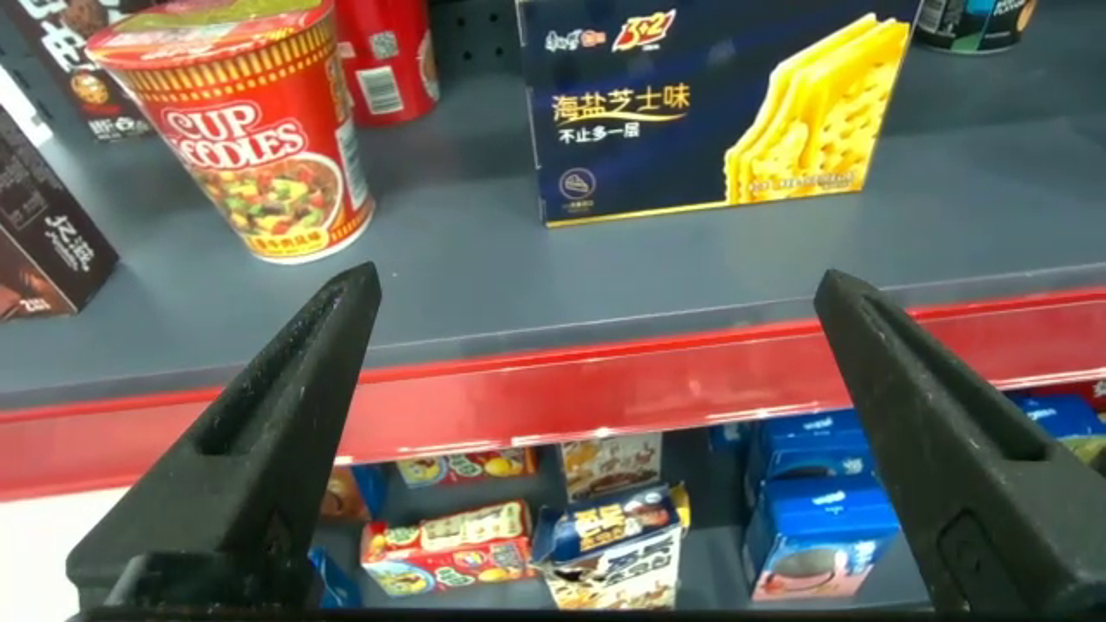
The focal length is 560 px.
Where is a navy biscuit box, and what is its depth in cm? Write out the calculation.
Location: (709, 101)
Opposite edges: (531, 112), (883, 112)
Apparent span = 883 - 531 = 352 px
Actual span: about 16.3 cm
Depth = focal length * actual span / apparent span = 560 * 16.3 / 352 = 25.9 cm
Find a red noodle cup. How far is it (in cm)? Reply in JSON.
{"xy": [225, 63], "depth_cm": 20.5}
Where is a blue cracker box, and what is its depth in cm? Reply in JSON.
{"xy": [823, 526], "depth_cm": 46.2}
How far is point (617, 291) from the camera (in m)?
0.25
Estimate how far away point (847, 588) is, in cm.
52.2
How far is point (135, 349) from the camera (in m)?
0.25
